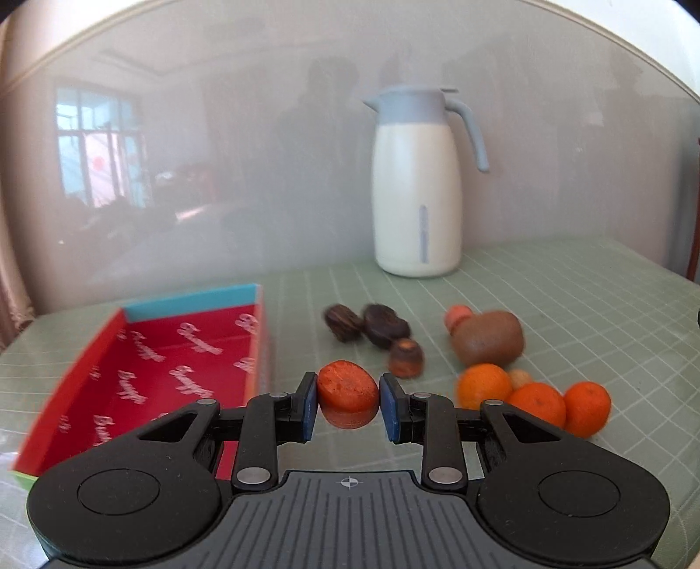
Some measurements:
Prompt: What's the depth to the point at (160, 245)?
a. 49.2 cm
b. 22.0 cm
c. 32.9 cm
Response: a

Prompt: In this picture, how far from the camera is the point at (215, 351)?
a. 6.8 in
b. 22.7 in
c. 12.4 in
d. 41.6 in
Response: c

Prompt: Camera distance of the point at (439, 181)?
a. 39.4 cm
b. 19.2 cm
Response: a

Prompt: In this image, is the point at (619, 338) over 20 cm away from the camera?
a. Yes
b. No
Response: a

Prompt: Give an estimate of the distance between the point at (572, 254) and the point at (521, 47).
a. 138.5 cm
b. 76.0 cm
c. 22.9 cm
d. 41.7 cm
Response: d

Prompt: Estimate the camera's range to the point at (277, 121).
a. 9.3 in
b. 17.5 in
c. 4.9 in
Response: b

